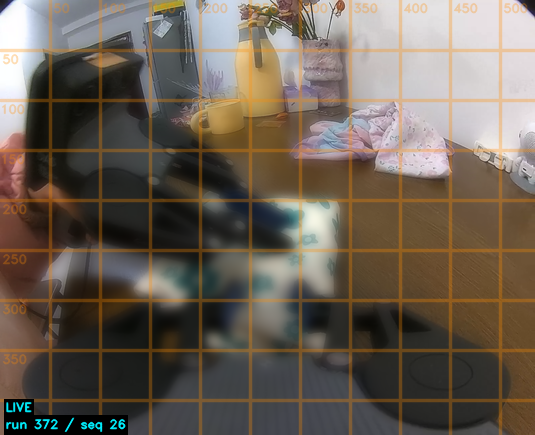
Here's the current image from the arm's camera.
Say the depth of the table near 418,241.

Somewhere near 23.4 cm.

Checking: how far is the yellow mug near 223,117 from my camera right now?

Maybe 59.3 cm.

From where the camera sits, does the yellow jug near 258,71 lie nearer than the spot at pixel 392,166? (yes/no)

no

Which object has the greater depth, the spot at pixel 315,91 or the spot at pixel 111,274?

The spot at pixel 315,91 is more distant.

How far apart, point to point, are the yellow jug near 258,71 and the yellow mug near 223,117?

About 19.6 cm, straight-line.

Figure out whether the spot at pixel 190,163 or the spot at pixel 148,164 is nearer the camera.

The spot at pixel 148,164 is the nearer one.

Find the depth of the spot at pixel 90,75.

Its depth is about 8.3 cm.

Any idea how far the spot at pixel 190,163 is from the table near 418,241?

Just about 23.5 cm.

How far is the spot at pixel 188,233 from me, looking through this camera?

The depth is 13.5 cm.

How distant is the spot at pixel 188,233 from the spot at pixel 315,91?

approx 73.5 cm

